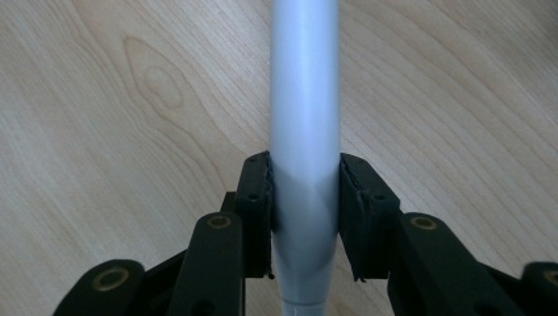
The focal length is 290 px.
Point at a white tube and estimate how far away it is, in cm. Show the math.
Pixel: (304, 29)
Endpoints: (271, 158), (338, 158)
Span in the image = 338 - 271 = 67 px
True span ~ 2.1 cm
Depth = focal length * true span / span in the image = 290 * 2.1 / 67 = 9.1 cm
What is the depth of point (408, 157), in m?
0.136
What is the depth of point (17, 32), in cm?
14.3
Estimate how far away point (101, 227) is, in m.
0.136
